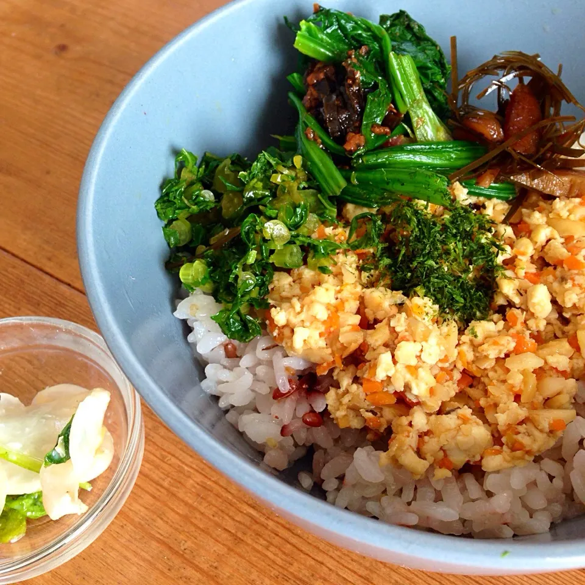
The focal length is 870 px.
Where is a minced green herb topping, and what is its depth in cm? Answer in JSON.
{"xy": [440, 258], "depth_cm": 26.2}
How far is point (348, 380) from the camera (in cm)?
25.2
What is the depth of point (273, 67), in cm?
29.2
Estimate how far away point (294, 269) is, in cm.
26.7
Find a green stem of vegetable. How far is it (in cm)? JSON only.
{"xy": [423, 156], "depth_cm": 27.5}
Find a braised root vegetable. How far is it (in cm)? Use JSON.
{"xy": [523, 119], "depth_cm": 27.9}
